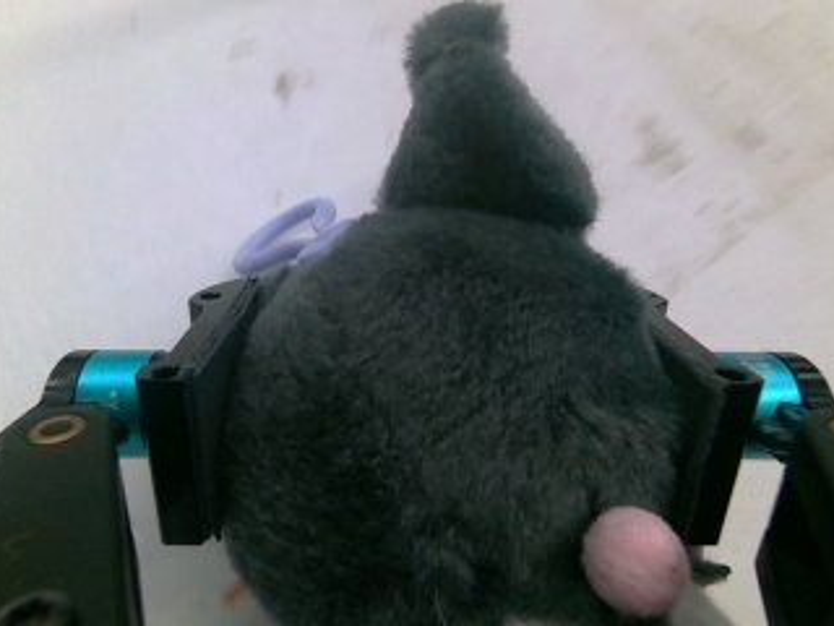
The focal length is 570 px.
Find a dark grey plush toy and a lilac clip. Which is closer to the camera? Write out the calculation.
Dark grey plush toy: pixel (457, 392), depth ≈ 7.0 cm
Lilac clip: pixel (282, 236), depth ≈ 15.1 cm
Depths: 7.0 < 15.1
Closer to the camera: dark grey plush toy
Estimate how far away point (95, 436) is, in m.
0.07
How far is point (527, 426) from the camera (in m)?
0.07
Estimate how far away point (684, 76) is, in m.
0.18
